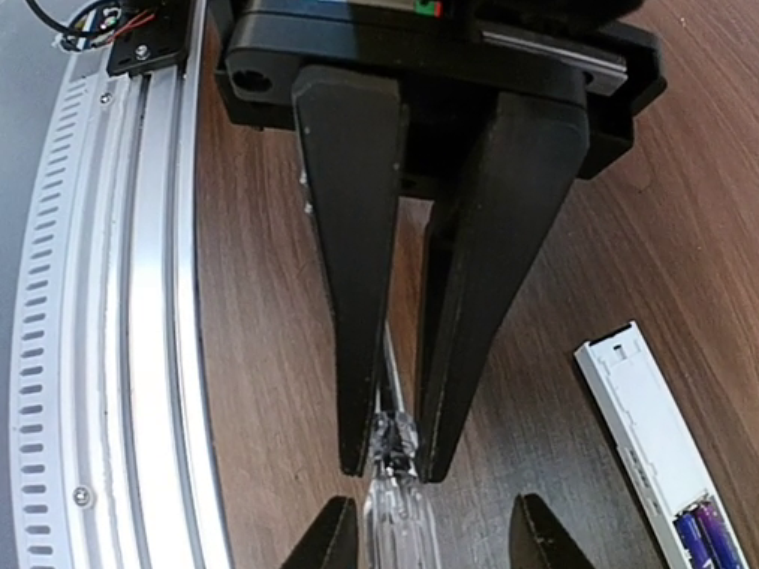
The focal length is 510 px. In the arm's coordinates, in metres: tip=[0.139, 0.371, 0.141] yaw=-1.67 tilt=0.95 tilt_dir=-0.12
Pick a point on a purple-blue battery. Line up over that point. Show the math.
Purple-blue battery: pixel (716, 535)
Going straight down, the gripper lands at: (434, 520)
Gap right in the picture ≈ 0.129 m
Gap up in the picture ≈ -0.022 m
Picture right, in the arm's axes = (cos(yaw), sin(yaw)) = (cos(-1.67), sin(-1.67)) = (-0.099, -0.995)
Picture up, in the arm's axes = (-sin(yaw), cos(yaw)) = (0.995, -0.099)
Move = gap right × picture right + gap up × picture up = 0.129 × (-0.099, -0.995) + (-0.022) × (0.995, -0.099) = (-0.035, -0.126) m
Goal = tip + move = (0.139, 0.371) + (-0.035, -0.126) = (0.104, 0.245) m
Distance to move = √((-0.035)² + (-0.126)²) = 0.131 m
Lined up before the move (within 0.02 m)? 0.131 ≥ 0.02, so no
